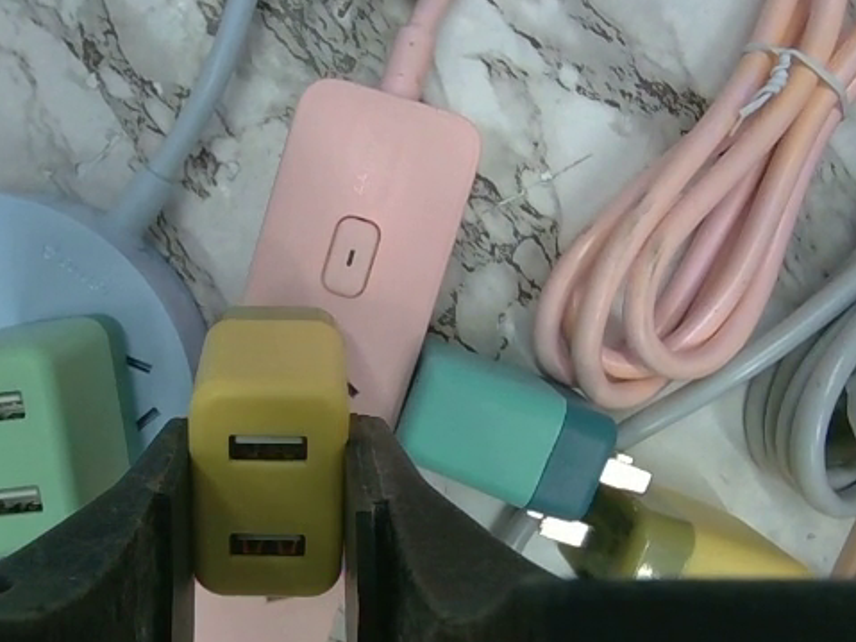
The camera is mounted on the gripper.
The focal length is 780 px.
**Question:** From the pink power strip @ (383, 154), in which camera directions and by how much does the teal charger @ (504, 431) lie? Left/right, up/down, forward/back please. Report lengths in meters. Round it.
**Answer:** Right 0.03m, down 0.06m and back 0.01m.

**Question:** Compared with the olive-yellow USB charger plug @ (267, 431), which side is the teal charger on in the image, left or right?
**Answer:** Right.

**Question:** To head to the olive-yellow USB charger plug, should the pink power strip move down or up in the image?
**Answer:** Down.

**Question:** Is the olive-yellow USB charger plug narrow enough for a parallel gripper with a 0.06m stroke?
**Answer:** Yep.

